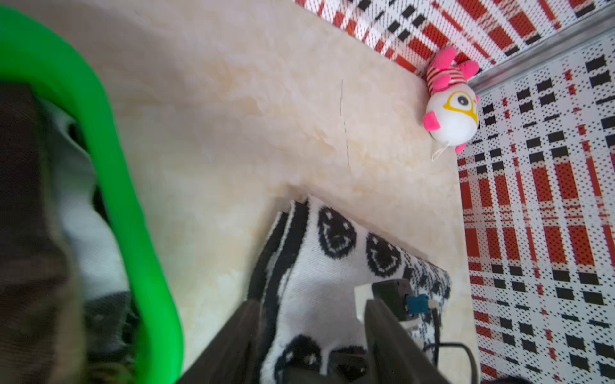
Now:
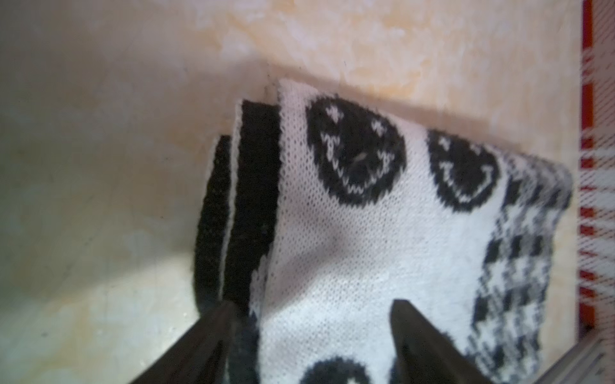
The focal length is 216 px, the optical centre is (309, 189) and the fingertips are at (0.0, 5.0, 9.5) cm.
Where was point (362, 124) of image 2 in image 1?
[339, 222]
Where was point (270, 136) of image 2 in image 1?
[304, 218]
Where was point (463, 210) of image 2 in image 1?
[380, 275]
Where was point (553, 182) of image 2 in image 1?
[434, 277]
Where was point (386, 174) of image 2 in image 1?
[346, 247]
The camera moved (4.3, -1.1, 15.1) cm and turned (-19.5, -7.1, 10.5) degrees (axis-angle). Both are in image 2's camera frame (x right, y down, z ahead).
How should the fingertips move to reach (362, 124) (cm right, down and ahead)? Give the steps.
Match in image 1: (339, 222)
Lens distortion: small, but non-square pixels can throw off triangulation
Depth ≈ 12.0 cm
Right of the camera ≈ 2.9 cm
Down from the camera ≈ -3.4 cm
From the fingertips = (right, down, depth) − fingertips = (2.9, -3.4, 12.0) − (0.0, 5.0, 9.5) = (2.9, -8.4, 2.5) cm
Between the fingers? no
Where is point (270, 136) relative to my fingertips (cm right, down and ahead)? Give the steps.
Match in image 1: (304, 218)
Lens distortion: small
Without the rotation = (304, 218) rotated by (19.5, 7.1, -10.5) degrees = (330, 142)
Parallax in x = 330 − 270 = 60 px
Pixels from centre = 330 − 309 = 21 px
Depth = (focal length × move right − pixels from centre × move ahead) ÷ parallax = (216 × 4.3 − 21 × 15.1) ÷ 60 = (928.8 − 317.1) ÷ 60 = 611.7 ÷ 60 = 10.2 cm
Right of the camera = (x − centre x) × depth ÷ focal length = (270 − 309) × 10.2 ÷ 216 = -1.8 cm
Down from the camera = (y − centre y) × depth ÷ focal length = (136 − 189) × 10.2 ÷ 216 = -2.5 cm
From the fingertips = (right, down, depth) − fingertips = (-1.8, -2.5, 10.2) − (0.0, 5.0, 9.5) = (-1.8, -7.5, 0.7) cm
Between the fingers? no
